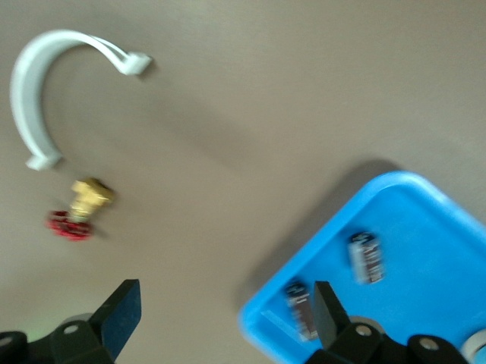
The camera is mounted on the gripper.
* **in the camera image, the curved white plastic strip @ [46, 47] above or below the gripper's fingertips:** above
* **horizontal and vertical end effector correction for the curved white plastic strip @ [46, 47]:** left: 21 centimeters, then up: 20 centimeters
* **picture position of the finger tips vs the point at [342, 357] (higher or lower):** higher
